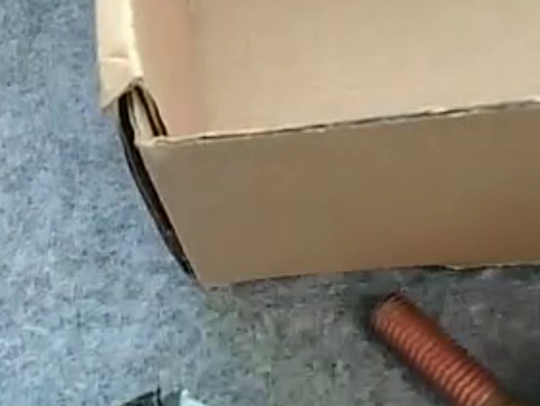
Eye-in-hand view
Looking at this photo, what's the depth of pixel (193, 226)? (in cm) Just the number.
13.1
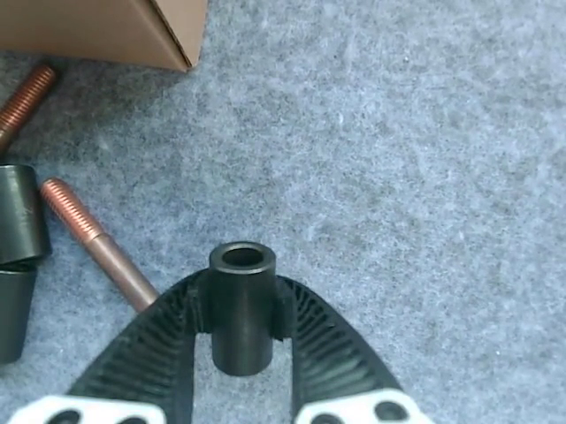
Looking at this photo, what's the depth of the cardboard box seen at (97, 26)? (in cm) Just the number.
11.7
